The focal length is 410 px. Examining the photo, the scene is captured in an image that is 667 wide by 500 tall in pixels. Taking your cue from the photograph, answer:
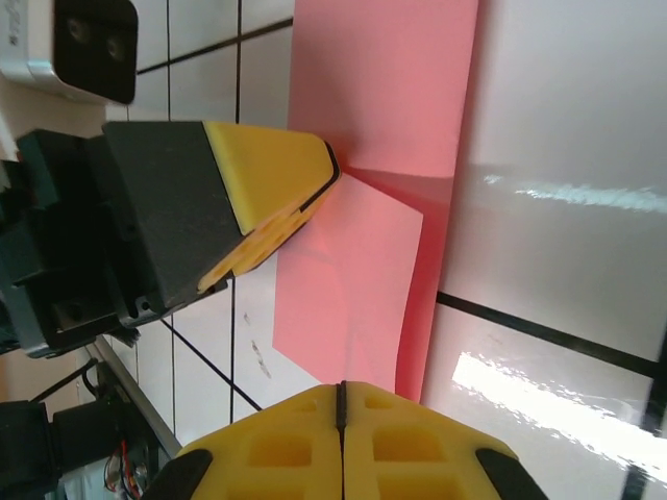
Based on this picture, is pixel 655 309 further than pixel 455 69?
No

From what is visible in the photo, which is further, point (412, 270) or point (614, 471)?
point (412, 270)

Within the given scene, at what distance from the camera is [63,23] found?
0.464 feet

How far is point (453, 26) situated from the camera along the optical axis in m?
0.123

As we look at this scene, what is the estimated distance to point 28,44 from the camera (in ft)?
0.461

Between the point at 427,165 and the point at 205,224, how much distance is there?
7.3 centimetres

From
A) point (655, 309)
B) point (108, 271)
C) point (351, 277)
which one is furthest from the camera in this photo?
point (351, 277)

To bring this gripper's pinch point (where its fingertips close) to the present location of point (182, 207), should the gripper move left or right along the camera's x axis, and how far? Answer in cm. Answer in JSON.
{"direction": "left", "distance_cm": 4.7}

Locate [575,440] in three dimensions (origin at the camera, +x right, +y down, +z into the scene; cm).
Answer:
(6.4, 4.9, 10.8)

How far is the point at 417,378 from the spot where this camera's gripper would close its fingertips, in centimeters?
6.0

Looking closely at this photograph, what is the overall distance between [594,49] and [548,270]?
0.055 meters

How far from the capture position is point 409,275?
0.473 ft

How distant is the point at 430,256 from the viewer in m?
0.136

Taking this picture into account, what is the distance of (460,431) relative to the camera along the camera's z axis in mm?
67

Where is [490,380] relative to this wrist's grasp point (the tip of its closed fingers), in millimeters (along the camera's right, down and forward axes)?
(46, 4, 32)

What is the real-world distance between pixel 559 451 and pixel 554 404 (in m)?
0.013

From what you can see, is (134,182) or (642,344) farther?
(134,182)

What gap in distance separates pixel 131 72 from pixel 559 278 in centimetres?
18.0

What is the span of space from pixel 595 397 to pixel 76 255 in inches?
6.03

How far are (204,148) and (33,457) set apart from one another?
41.5 cm

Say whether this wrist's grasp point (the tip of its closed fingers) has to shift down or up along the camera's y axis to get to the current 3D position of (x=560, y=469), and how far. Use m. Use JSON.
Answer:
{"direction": "down", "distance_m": 0.025}

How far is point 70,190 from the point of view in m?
0.128

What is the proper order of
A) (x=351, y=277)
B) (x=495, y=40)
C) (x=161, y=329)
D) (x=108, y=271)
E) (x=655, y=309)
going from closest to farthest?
(x=655, y=309)
(x=495, y=40)
(x=108, y=271)
(x=351, y=277)
(x=161, y=329)

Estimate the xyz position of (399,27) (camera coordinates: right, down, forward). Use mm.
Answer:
(22, -76, 138)

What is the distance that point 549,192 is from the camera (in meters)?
0.107

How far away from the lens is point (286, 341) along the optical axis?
20.7cm

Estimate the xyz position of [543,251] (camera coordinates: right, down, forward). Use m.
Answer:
(0.057, -0.001, 0.110)
